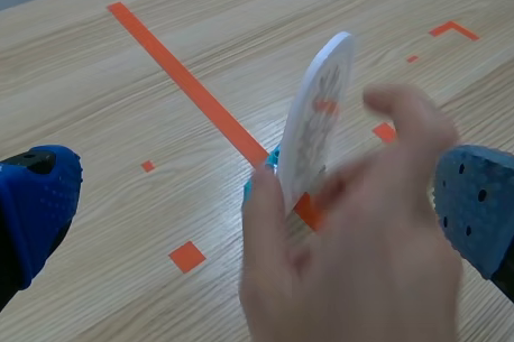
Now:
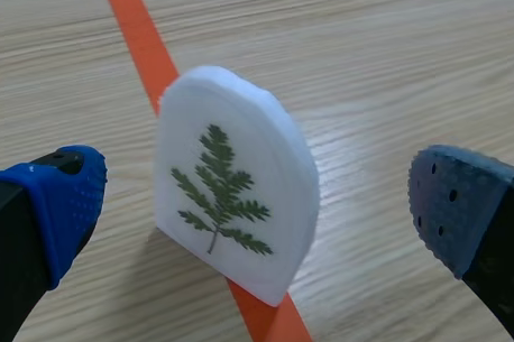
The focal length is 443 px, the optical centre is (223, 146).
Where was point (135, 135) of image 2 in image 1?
[202, 129]
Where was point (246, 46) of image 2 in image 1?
[241, 72]
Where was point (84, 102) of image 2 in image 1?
[169, 119]
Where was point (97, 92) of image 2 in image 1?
[173, 113]
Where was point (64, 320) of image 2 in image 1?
[204, 210]
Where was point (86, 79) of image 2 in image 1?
[165, 107]
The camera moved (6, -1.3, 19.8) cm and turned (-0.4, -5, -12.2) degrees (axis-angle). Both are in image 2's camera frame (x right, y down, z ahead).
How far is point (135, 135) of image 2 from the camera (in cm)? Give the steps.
Match in image 1: (202, 129)
Lens distortion: small
With the camera's turn undone = (202, 129) rotated by (0.4, 5, 12.2) degrees = (245, 126)
Shift in x = 245 - 135 = 110 px
Pixels from centre = 245 - 223 = 22 px
Depth = (focal length * move right - pixels from centre * move ahead) / shift = (443 * 6 - 22 * 19.8) / 110 = (2658 - 435.6) / 110 = 2222.4 / 110 = 20.2 cm
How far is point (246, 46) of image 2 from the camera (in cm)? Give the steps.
Match in image 1: (241, 72)
Lens distortion: small
With the camera's turn undone = (241, 72) rotated by (0.4, 5, 12.2) degrees = (295, 78)
Shift in x = 295 - 246 = 49 px
Pixels from centre = 295 - 223 = 72 px
Depth = (focal length * move right - pixels from centre * move ahead) / shift = (443 * 6 - 72 * 19.8) / 49 = (2658 - 1425.6) / 49 = 1232.4 / 49 = 25.2 cm
